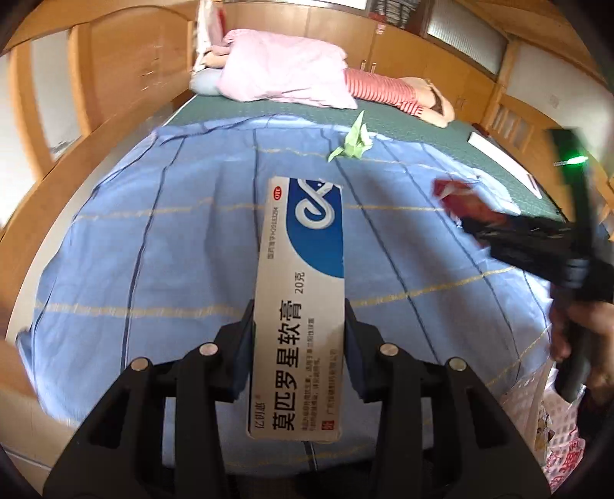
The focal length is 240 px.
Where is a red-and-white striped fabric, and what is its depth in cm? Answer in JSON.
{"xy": [365, 85], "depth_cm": 83.7}
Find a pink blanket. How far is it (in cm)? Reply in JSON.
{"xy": [280, 68], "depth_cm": 65.2}
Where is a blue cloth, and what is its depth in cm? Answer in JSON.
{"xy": [154, 264], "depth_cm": 24.1}
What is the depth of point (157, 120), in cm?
52.8
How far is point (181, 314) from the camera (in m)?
0.210
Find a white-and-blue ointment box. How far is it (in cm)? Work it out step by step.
Location: (299, 312)
Opposite edges: (254, 307), (344, 311)
Size in the image = sqrt((344 - 254)^2 + (311 - 307)^2) = 90 px
Actual size ≈ 4.0 cm
Depth = focal length * actual size / size in the image = 240 * 4.0 / 90 = 10.7 cm
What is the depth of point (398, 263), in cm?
29.4
